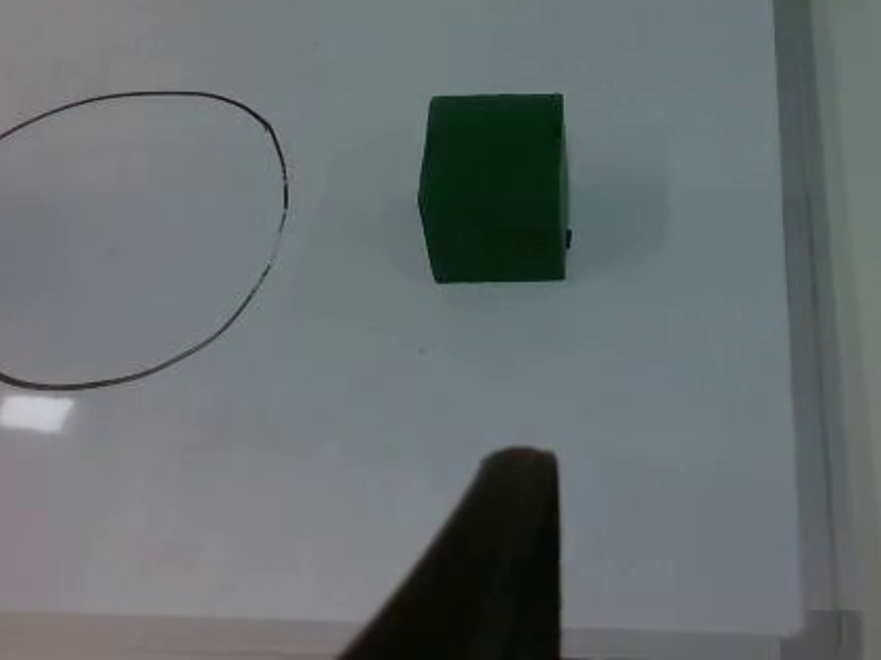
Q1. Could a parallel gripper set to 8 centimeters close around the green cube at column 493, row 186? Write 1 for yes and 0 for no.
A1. 1

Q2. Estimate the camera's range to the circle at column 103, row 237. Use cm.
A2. 49.8 centimeters.

